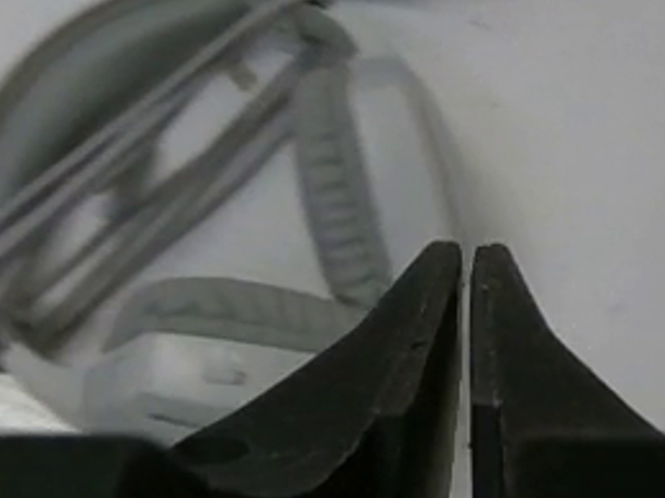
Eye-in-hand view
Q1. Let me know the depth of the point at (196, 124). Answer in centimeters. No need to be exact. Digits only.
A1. 46

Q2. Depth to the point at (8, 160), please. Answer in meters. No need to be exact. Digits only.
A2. 0.42

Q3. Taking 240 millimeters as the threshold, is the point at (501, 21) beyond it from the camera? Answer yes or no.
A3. yes

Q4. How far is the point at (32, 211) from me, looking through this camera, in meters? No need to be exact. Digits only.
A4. 0.40

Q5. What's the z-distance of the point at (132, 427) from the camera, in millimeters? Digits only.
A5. 339

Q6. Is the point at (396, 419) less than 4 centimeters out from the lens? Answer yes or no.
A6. no

